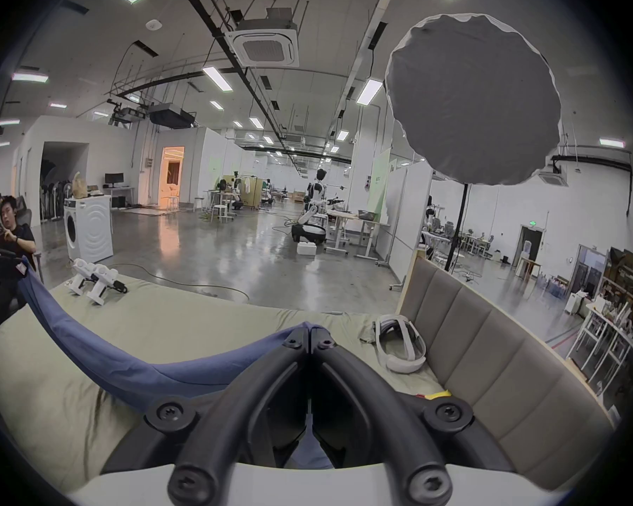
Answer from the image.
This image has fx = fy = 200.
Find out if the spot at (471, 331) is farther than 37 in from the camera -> nope
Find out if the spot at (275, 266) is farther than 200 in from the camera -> nope
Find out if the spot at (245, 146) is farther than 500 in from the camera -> nope
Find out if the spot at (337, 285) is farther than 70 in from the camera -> yep
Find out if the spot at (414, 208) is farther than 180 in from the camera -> nope
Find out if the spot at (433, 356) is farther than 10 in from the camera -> yep
